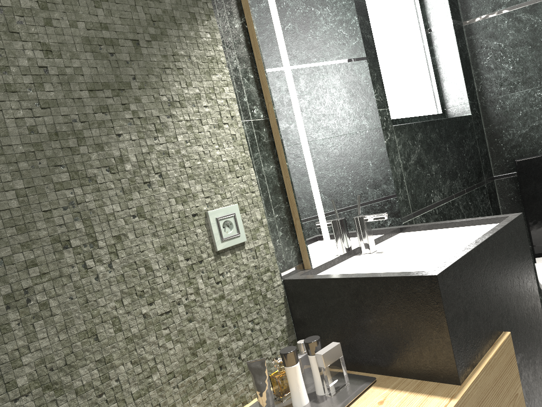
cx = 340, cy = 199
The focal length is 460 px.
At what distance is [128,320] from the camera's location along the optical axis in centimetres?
122

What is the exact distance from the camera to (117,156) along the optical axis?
1.26 m

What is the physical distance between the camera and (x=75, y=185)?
117 cm

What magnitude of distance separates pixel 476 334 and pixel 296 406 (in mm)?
585

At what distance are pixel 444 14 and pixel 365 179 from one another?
1741 mm

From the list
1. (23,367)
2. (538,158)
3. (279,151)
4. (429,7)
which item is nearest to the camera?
(23,367)

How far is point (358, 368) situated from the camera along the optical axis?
152 centimetres

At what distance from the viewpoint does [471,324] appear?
140cm

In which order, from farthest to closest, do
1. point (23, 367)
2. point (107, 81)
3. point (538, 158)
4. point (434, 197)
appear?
point (538, 158)
point (434, 197)
point (107, 81)
point (23, 367)

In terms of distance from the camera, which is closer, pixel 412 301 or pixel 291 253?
pixel 412 301

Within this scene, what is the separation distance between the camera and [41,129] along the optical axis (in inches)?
44.2

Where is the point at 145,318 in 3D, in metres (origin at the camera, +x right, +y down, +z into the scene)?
(-0.53, 0.32, 1.26)

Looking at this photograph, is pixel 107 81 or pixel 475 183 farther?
pixel 475 183

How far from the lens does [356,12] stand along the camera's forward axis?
7.13 feet

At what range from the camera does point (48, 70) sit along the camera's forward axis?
115 cm

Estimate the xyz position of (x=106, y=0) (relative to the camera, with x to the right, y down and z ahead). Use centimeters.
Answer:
(-65, -56, 129)

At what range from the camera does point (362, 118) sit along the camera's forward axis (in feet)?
6.89

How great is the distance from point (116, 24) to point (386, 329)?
1184 millimetres

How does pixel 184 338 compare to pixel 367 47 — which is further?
pixel 367 47

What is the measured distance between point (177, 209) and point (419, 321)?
0.78 meters

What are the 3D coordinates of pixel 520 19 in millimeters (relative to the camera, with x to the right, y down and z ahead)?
(1234, -1231, 3164)

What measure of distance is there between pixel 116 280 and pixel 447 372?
0.94 meters

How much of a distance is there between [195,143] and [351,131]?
2.52 ft
